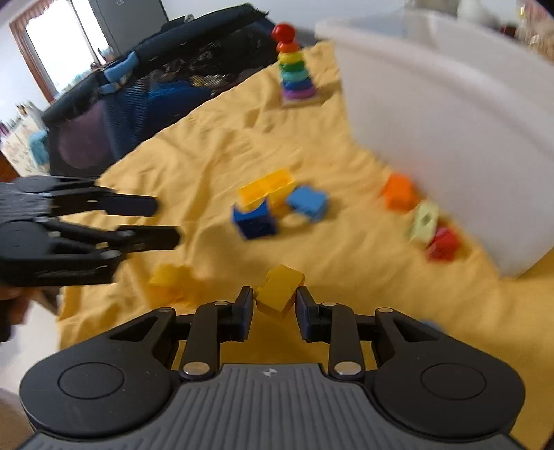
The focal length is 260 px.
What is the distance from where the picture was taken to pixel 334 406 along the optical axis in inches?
1.72

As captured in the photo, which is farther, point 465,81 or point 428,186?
point 428,186

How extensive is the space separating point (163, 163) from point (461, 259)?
35.0 centimetres

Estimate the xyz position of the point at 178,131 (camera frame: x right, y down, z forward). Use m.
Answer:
(-0.149, -0.159, 0.361)

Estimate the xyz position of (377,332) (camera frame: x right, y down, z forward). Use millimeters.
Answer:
(37, 35, 82)

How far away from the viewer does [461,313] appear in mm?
138

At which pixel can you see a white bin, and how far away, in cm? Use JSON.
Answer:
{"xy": [433, 114], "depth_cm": 13.6}

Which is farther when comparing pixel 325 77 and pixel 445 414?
pixel 325 77

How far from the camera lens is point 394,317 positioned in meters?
0.08

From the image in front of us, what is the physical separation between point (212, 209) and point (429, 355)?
227 millimetres

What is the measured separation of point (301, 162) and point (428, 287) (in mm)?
165

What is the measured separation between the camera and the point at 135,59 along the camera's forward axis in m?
0.37

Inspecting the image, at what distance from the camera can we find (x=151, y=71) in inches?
16.53

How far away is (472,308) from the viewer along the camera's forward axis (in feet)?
0.45

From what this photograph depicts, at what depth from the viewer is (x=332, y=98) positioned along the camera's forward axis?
1.057 feet

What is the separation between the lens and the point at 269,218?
0.20m

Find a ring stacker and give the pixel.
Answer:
(294, 69)

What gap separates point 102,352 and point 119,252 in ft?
0.33

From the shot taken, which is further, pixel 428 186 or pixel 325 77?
pixel 325 77

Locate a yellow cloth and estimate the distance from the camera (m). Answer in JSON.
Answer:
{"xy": [215, 159], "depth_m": 0.281}
